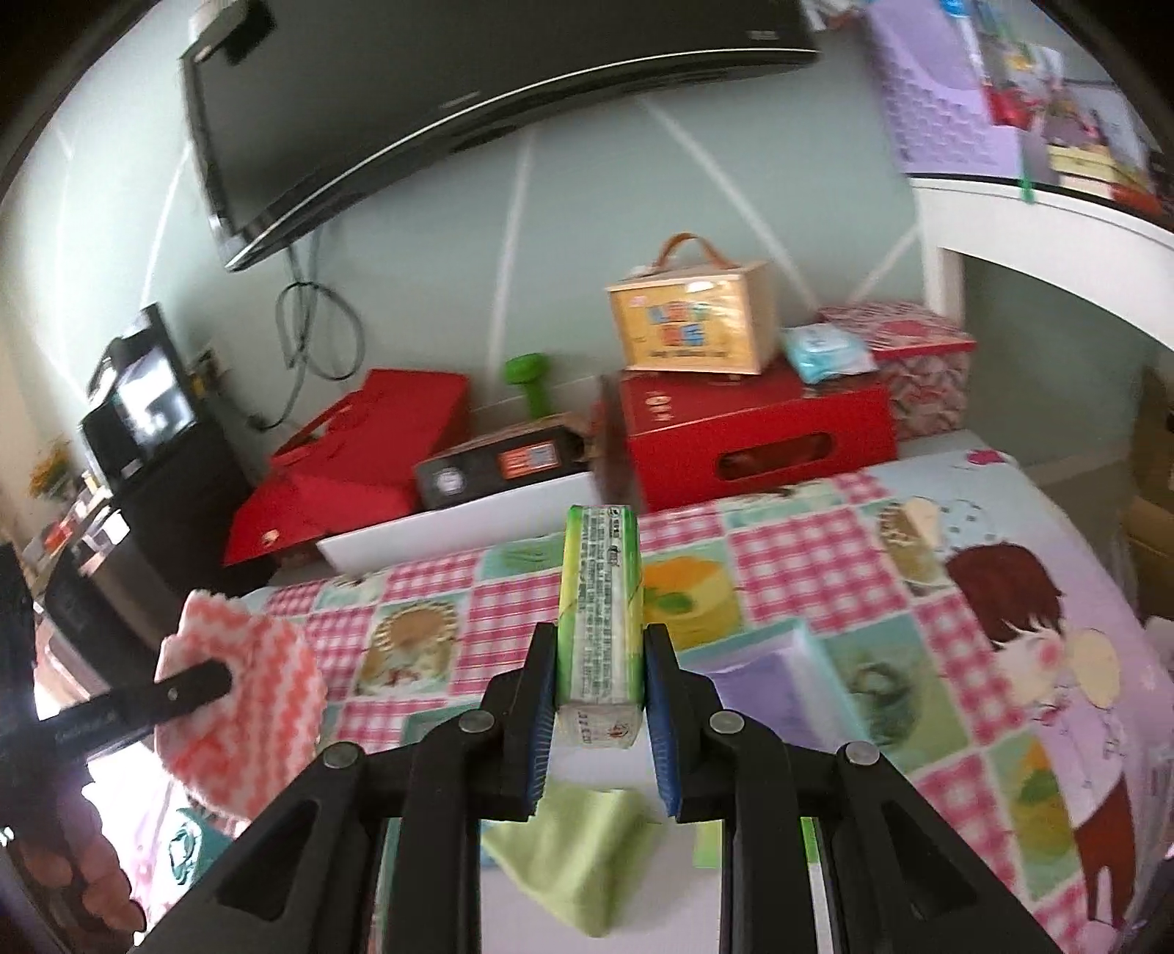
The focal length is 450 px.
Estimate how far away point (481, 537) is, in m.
0.512
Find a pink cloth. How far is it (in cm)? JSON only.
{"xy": [249, 712], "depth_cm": 15.7}
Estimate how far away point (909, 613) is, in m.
0.264
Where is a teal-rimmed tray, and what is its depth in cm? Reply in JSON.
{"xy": [740, 646], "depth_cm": 27.5}
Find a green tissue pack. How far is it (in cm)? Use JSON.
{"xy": [601, 610], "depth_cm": 10.7}
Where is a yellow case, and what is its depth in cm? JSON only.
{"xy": [689, 331], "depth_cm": 53.1}
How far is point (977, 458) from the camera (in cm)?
35.0
